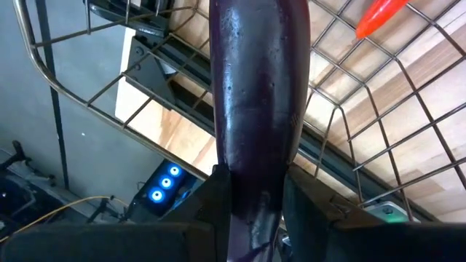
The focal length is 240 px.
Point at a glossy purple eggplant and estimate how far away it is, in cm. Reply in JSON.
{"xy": [259, 28], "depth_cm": 8.2}
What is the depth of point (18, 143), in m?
3.24
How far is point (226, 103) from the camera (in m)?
0.09
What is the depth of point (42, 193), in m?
3.47
